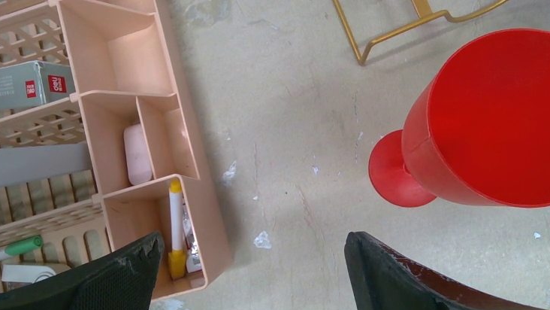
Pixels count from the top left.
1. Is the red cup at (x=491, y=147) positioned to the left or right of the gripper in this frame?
right
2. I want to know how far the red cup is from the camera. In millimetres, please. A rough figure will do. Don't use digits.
two hundred thirteen millimetres
